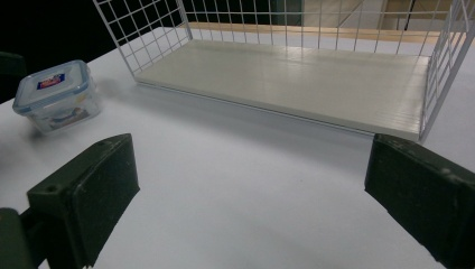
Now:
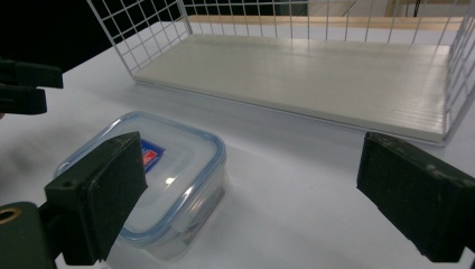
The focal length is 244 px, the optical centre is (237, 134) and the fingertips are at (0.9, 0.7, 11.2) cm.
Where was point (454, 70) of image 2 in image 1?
[430, 78]
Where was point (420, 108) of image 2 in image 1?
[401, 111]
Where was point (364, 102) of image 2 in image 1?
[351, 105]
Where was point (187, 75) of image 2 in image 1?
[187, 78]
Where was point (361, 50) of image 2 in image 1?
[350, 59]
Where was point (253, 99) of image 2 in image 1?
[249, 101]
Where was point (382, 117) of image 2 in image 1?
[367, 118]
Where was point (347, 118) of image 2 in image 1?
[335, 119]
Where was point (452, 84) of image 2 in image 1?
[428, 90]
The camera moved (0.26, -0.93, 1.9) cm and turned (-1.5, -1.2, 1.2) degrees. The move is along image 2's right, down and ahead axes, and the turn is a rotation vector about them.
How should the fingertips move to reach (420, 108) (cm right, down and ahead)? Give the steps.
In image 1: (401, 111)
Lens distortion: small
Without the rotation = (401, 111) rotated by (1.5, 1.2, -1.2) degrees = (408, 101)
Shift in x = 408 - 420 = -12 px
Pixels from centre = 408 - 237 = 171 px
Depth = (focal length * move right - pixels from centre * move ahead) / shift = (244 * 0.26 - 171 * 1.9) / (-12) = (63.44 - 324.9) / (-12) = -261.46 / (-12) = 21.8 cm
Right of the camera ≈ 16.6 cm
Down from the camera ≈ -2.3 cm
Offset = (right, down, depth) - fingertips = (16.6, -2.3, 21.8) - (0.9, 0.7, 11.2) = (15.7, -3.0, 10.6) cm
Between the fingers? no
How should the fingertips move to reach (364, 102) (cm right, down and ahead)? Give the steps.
In image 1: (351, 105)
Lens distortion: small
Without the rotation = (351, 105) rotated by (1.5, 1.2, -1.2) degrees = (357, 96)
Shift in x = 357 - 364 = -7 px, too small to triangulate
Depth ≈ 23.2 cm
Right of the camera = (x - centre x) * depth / focal length = (364 - 237) * 23.2 / 244 = 12.1 cm
Down from the camera = (y - centre y) * depth / focal length = (102 - 134) * 23.2 / 244 = -3.0 cm
Offset = (right, down, depth) - fingertips = (12.1, -3.0, 23.2) - (0.9, 0.7, 11.2) = (11.2, -3.7, 12.0) cm
Between the fingers? no
